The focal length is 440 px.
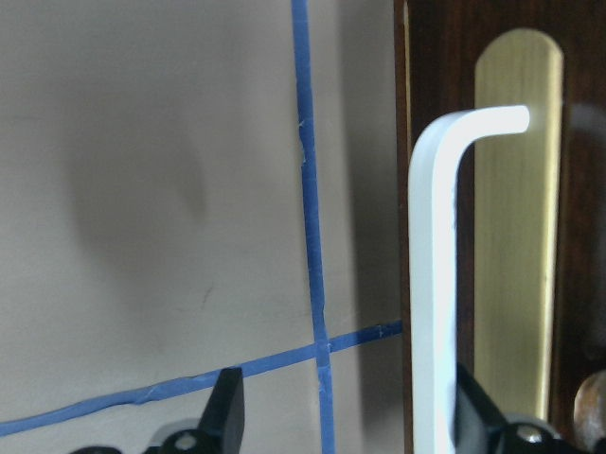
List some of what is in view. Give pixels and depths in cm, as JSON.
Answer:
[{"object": "pale bent-bar handle", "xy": [431, 285], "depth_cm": 11.8}, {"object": "brass plate", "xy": [516, 237], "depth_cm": 13.1}]

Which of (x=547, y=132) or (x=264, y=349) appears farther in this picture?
(x=264, y=349)

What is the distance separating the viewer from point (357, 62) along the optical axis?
27.1 centimetres

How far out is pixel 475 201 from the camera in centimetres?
14.2

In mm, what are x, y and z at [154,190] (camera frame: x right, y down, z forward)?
(-81, -21, 236)

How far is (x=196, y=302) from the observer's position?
0.255 metres

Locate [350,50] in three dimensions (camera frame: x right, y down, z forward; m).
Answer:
(0.028, -0.109, 0.267)

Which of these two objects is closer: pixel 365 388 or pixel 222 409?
pixel 222 409

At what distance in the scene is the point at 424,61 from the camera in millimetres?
183

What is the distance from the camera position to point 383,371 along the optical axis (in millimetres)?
315

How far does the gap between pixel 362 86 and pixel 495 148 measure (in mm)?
156

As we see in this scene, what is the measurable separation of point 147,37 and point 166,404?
0.203 m

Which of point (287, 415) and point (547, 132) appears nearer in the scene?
point (547, 132)

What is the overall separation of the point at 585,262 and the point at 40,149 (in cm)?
23.0

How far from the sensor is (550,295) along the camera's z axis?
0.125m

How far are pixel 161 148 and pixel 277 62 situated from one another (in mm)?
82

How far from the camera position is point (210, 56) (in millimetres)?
237

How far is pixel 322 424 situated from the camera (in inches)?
11.89
